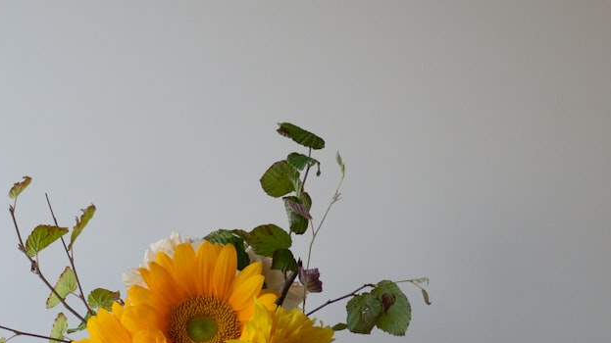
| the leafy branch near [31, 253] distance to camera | 105.6 centimetres |
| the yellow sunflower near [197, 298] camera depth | 99.5 centimetres |
